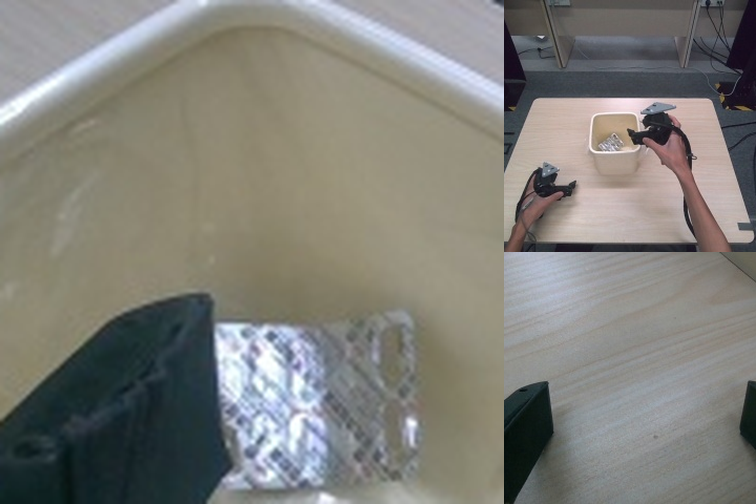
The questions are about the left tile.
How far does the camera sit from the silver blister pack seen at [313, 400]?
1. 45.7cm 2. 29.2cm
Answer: 2
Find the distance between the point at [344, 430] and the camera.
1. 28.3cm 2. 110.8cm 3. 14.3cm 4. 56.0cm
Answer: 1
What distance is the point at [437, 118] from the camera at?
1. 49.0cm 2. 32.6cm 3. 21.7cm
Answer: 3
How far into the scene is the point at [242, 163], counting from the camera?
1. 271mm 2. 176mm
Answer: 1
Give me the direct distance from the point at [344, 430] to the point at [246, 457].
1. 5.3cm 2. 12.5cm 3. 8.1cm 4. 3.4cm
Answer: 4
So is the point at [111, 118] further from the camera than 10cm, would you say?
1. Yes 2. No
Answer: 1
